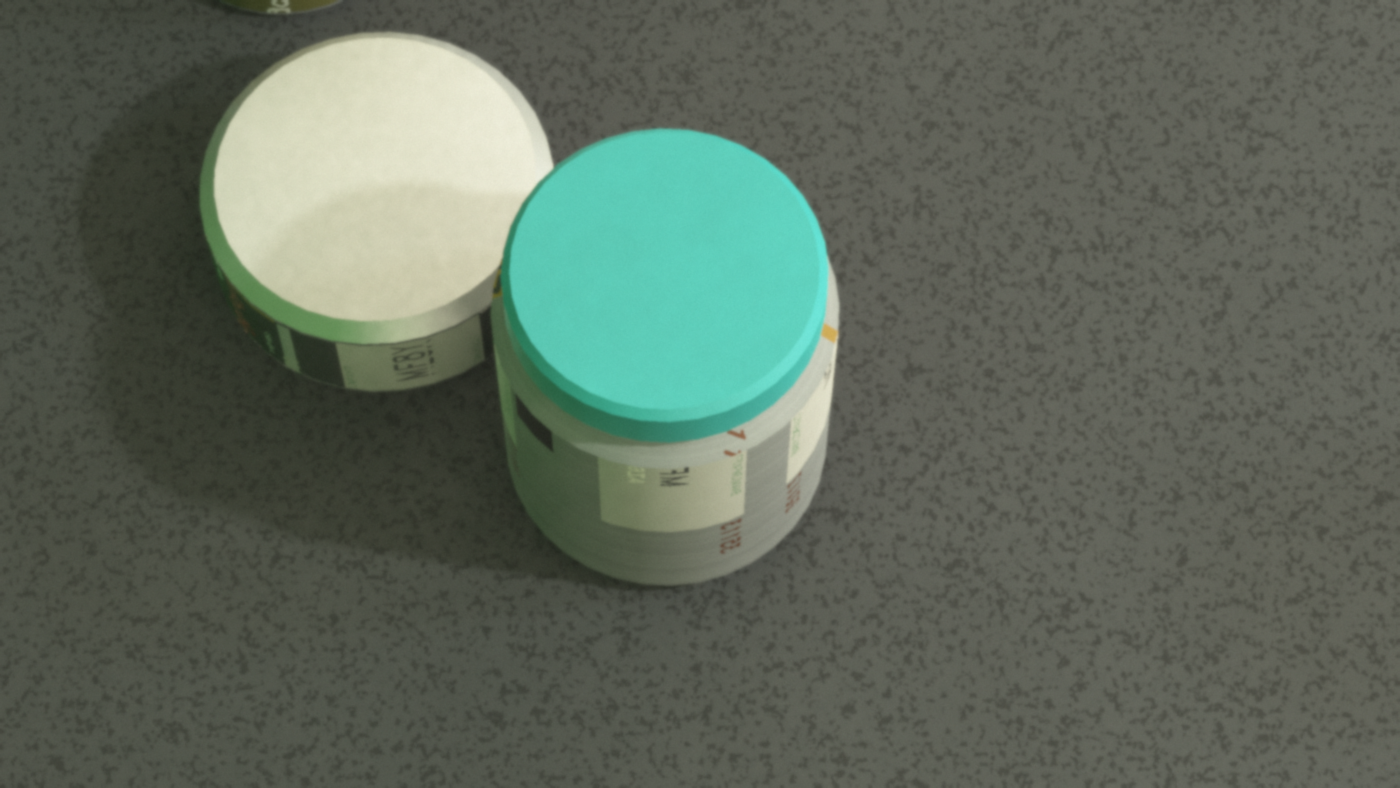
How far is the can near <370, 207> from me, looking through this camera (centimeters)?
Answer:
About 77.0 centimetres.
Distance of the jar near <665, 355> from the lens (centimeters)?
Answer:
68.8 centimetres.
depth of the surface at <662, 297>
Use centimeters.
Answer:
Depth: 69.3 centimetres.
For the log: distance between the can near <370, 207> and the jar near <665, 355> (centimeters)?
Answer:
The distance is about 11.5 centimetres.
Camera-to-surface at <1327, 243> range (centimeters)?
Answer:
Around 80.7 centimetres.
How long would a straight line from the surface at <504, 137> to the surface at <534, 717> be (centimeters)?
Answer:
I get 14.0 centimetres.
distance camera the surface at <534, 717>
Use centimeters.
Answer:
The depth is 75.4 centimetres.
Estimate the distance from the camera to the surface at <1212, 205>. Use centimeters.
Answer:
About 81.1 centimetres from the camera.
